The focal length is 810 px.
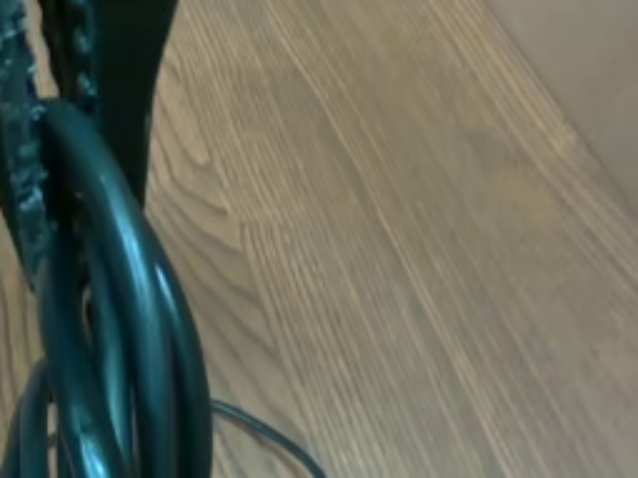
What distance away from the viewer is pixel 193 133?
0.509 m

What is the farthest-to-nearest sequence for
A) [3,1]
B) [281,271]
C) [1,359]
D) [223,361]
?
[281,271] > [223,361] > [1,359] > [3,1]

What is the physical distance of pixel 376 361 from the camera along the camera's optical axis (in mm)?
442

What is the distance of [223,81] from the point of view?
54.4cm

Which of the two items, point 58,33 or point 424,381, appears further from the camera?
point 424,381

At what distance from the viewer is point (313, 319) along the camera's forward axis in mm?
448

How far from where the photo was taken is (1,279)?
41.1 centimetres

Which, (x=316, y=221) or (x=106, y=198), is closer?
(x=106, y=198)

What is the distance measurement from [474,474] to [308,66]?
0.294 m

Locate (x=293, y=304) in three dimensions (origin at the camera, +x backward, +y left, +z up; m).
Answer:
(-0.450, 0.015, -0.036)

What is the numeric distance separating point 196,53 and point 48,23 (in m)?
0.467

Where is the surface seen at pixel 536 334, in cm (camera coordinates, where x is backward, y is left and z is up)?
(-47.9, -11.6, -5.3)

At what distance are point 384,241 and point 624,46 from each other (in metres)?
0.203

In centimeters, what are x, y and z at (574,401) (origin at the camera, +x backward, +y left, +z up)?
(-45.8, -13.0, -8.6)

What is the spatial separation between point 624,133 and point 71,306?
516 mm

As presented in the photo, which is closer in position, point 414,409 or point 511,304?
point 414,409

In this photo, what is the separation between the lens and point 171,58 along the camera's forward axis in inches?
21.53

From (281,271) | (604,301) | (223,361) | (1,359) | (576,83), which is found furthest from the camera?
(576,83)

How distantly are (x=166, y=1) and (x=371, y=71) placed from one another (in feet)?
1.626

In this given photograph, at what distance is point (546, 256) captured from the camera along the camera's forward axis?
0.516 metres

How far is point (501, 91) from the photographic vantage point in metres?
0.602

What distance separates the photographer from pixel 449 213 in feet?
1.703

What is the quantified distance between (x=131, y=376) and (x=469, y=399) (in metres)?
0.367
